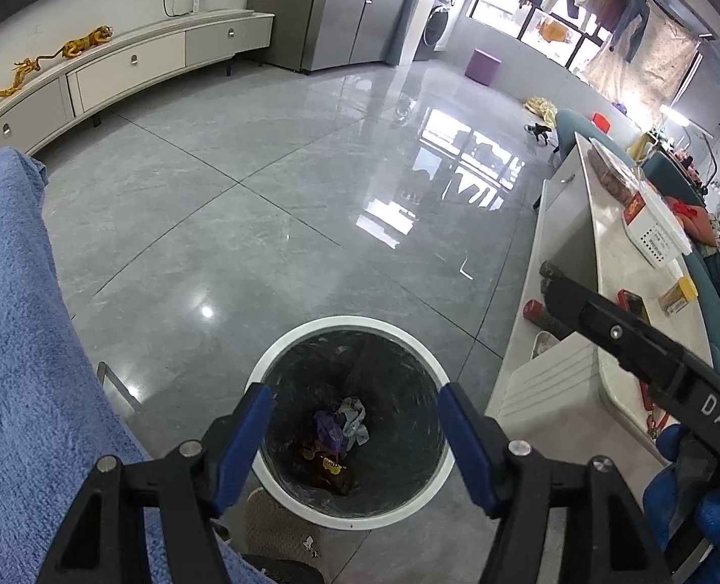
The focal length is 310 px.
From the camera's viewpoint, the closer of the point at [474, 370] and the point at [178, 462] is the point at [178, 462].
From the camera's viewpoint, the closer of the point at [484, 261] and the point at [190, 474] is the point at [190, 474].
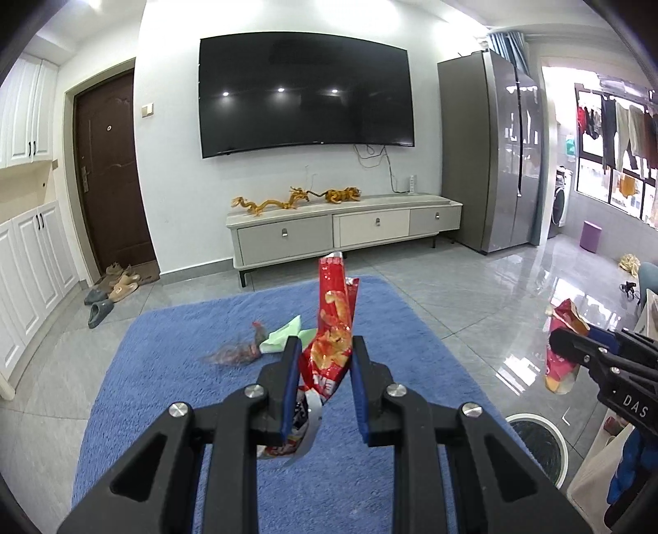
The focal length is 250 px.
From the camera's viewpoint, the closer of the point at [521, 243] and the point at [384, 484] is the point at [384, 484].
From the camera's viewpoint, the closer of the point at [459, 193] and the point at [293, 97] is the point at [293, 97].
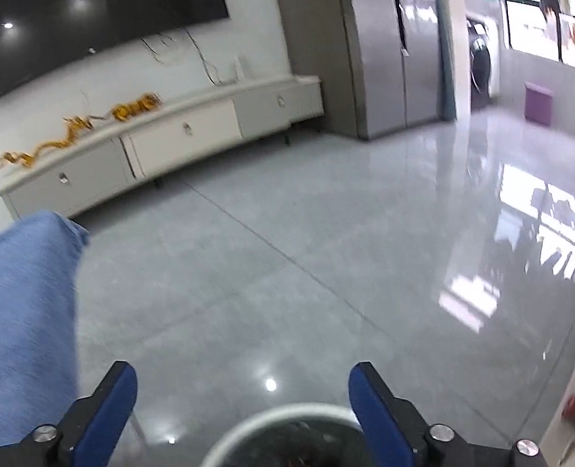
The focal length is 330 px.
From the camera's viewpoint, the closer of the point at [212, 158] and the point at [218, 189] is the point at [218, 189].
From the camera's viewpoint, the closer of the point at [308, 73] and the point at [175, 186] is the point at [175, 186].
